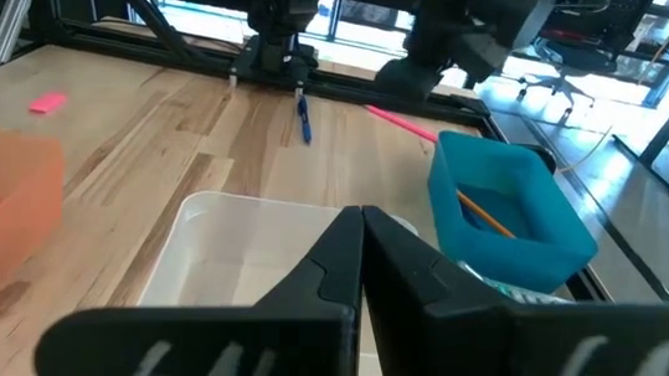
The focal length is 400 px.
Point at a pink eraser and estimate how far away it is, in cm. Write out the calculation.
Position in the image: (47, 102)
Edges: (31, 111), (64, 94)
Apparent span = √((64 - 31)² + (111 - 94)²) = 37 px
True span ≈ 4.7 cm
Depth = focal length · true span / apparent span = 400 · 4.7 / 37 = 50.8 cm
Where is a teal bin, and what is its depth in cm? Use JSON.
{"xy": [488, 169], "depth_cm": 52.7}
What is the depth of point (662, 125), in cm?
283.0
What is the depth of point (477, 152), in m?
0.52
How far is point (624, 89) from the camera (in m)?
3.40
